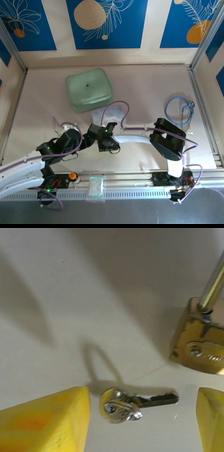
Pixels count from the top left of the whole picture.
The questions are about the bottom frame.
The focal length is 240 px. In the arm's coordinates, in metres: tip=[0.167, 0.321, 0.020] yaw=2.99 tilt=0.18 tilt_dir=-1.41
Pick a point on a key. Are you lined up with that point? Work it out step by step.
Key: pixel (131, 402)
Going straight down, the gripper lands at: (145, 389)
Error right in the image ≈ -0.006 m
Error up in the image ≈ -0.007 m
Image right, in the arm's axes = (cos(yaw), sin(yaw)) = (cos(2.99), sin(2.99)) = (-0.989, 0.151)
Image up, in the arm's axes = (-sin(yaw), cos(yaw)) = (-0.151, -0.989)
Move = error right · image right + error up · image up = -0.006 · (-0.989, 0.151) + (-0.007) · (-0.151, -0.989) = (0.007, 0.006) m
Goal = tip + move = (0.167, 0.321) + (0.007, 0.006) = (0.174, 0.327) m
Distance to move = √(0.007² + 0.006²) = 0.009 m
Lined up (within 0.02 m)? 0.009 < 0.02, so yes
